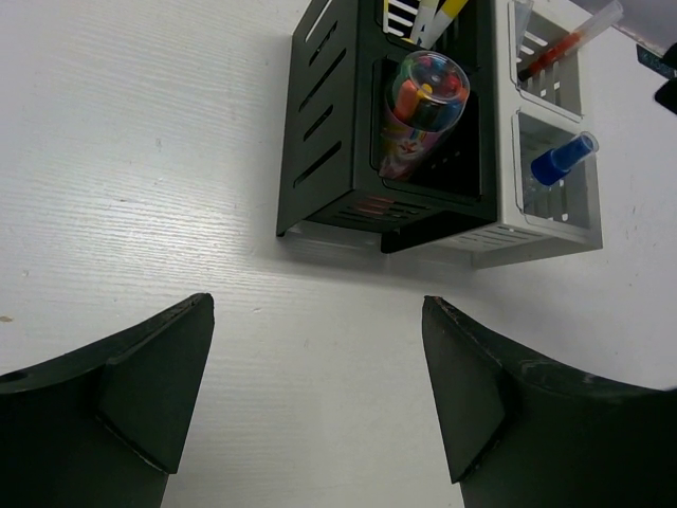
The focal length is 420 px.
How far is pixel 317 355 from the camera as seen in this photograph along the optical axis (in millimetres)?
337

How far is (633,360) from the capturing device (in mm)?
518

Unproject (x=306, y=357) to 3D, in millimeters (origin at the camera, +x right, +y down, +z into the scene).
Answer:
(-19, 79, 333)

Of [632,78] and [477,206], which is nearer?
[477,206]

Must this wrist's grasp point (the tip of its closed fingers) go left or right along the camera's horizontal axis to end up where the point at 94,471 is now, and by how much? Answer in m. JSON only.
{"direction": "left", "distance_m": 0.039}

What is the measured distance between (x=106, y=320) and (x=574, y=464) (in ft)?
0.937

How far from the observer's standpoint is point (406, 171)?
11.17 inches

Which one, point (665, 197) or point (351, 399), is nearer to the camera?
point (351, 399)

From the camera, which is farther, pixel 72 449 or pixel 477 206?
pixel 477 206

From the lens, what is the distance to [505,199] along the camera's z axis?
10.66 inches

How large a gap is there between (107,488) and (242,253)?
247 mm

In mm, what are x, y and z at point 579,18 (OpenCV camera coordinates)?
(355, -341, 585)

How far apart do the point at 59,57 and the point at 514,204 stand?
0.330m

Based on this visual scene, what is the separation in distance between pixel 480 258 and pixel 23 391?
1.308 ft

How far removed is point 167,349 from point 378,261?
0.281m

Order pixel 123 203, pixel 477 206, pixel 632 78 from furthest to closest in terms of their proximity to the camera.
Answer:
pixel 632 78 > pixel 123 203 > pixel 477 206

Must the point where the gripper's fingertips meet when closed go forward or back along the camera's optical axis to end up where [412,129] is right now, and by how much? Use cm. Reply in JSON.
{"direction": "forward", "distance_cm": 9.0}

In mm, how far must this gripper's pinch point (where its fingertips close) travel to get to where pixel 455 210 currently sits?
139

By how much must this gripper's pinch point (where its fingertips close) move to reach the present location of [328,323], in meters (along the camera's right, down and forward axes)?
(0.004, 0.037, 0.196)

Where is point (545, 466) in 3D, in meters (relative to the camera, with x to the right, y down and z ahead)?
(0.034, 0.033, 0.064)

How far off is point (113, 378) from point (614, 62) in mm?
769

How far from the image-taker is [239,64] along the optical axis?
34.6cm

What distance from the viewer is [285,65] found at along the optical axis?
365mm

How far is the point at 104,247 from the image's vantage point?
11.10 inches

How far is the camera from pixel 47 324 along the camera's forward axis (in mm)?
261

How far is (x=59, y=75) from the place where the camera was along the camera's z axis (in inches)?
11.26

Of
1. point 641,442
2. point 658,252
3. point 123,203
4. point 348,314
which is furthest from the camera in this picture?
point 658,252
